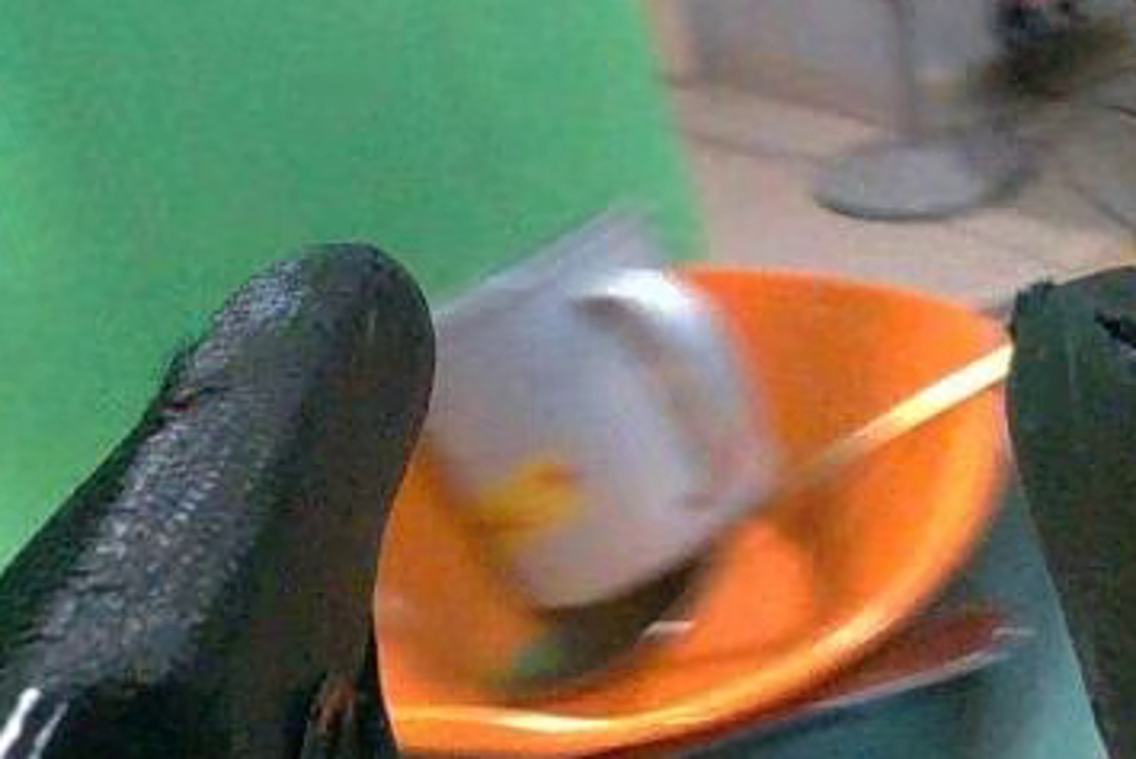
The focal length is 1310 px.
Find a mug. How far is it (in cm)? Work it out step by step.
Position in the image: (596, 430)
Edge pixels: (512, 270), (675, 568)
Size in pixels = sqrt((675 - 512)^2 + (568 - 270)^2) = 340 px
Actual size ≈ 7.9 cm
Depth = focal length * actual size / size in pixels = 1310 * 7.9 / 340 = 30.4 cm
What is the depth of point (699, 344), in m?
0.30
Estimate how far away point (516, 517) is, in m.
0.29
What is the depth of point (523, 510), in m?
0.29
